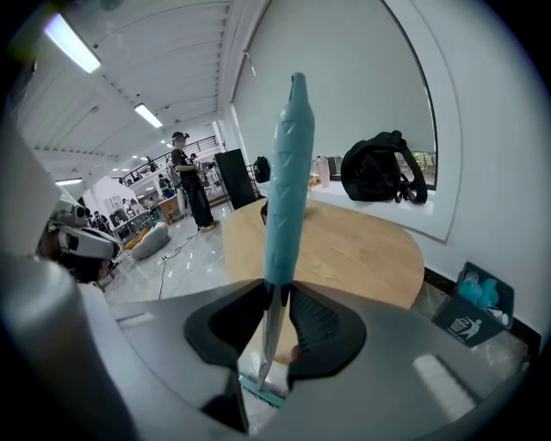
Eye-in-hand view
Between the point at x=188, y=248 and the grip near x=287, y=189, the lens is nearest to the grip near x=287, y=189.
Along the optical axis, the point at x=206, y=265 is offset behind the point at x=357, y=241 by 2.8 ft.
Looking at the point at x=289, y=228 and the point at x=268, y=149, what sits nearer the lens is the point at x=289, y=228.
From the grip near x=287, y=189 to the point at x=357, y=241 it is 1.1 ft.
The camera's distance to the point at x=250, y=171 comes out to 9.0 ft.
